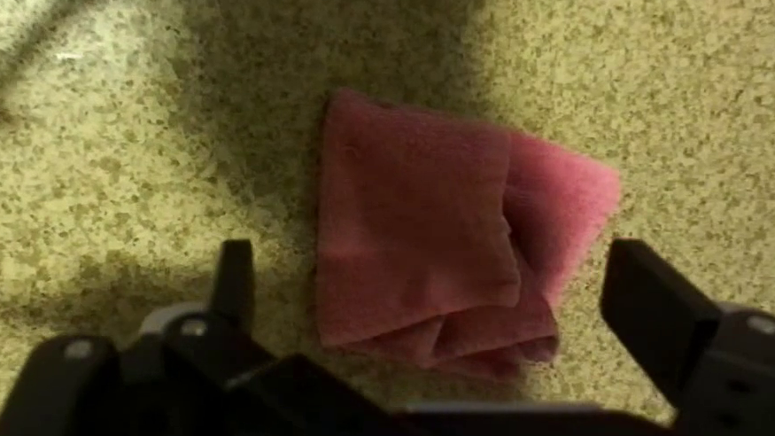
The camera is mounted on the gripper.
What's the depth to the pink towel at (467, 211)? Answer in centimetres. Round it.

33

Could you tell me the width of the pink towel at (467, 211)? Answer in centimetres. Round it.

15

